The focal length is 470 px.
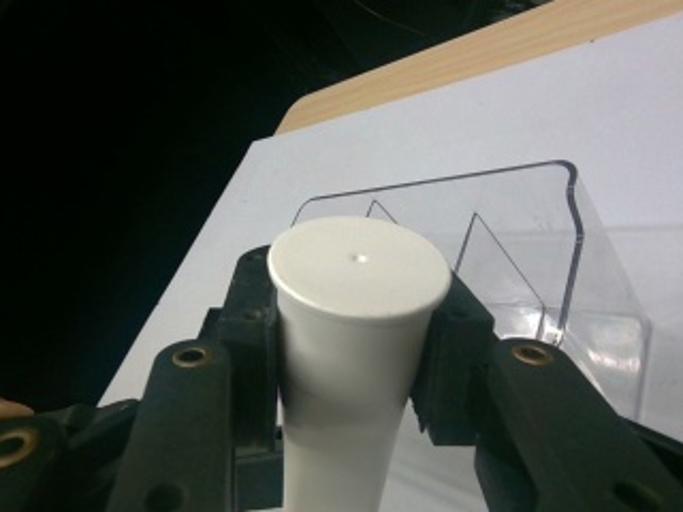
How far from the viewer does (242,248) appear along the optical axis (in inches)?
18.39

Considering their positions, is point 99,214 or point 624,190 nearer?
point 624,190

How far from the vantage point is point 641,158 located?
0.25 m

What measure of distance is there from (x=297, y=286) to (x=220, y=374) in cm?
1.8

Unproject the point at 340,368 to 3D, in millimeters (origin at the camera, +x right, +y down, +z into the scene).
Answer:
(0, 18, 76)

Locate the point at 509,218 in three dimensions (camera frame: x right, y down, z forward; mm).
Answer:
(62, -14, 179)

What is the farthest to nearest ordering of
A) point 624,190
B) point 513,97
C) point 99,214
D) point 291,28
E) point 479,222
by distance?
point 291,28 > point 99,214 > point 513,97 > point 624,190 > point 479,222

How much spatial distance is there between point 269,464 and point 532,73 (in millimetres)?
334

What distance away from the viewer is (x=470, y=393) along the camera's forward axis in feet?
0.26

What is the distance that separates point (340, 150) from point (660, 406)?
1.082 feet

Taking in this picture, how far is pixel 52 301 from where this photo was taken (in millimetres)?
916

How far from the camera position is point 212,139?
116.2cm

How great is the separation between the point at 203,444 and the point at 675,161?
10.59 inches

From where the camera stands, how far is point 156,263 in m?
1.06

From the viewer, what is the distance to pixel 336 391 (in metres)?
0.08

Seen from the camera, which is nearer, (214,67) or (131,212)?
(131,212)

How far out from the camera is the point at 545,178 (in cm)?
15.7
